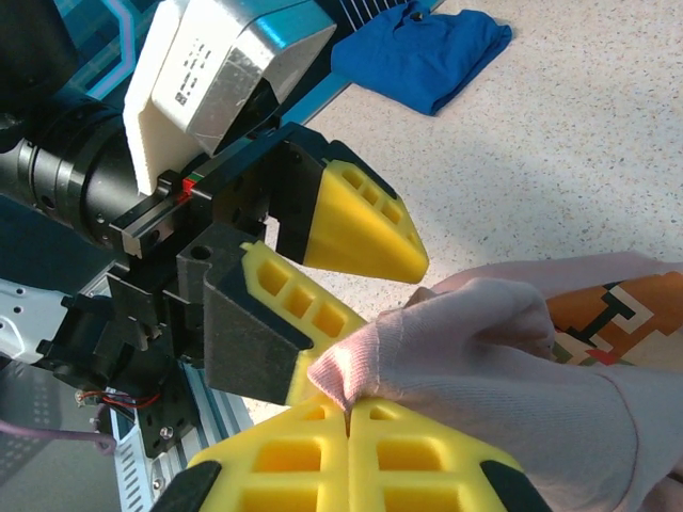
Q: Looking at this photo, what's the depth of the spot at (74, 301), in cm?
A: 41.2 cm.
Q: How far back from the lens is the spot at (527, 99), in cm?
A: 47.8 cm.
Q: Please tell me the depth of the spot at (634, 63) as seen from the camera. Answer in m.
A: 0.434 m.
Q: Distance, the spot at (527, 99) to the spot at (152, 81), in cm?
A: 47.4 cm.
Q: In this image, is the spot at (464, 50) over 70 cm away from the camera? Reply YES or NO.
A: NO.
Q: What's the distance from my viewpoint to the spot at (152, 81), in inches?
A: 4.3 in.
